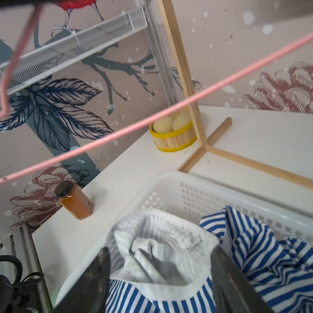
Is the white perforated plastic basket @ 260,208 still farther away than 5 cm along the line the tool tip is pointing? yes
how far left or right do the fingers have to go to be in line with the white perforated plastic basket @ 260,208 5.3 in to the right, roughly.
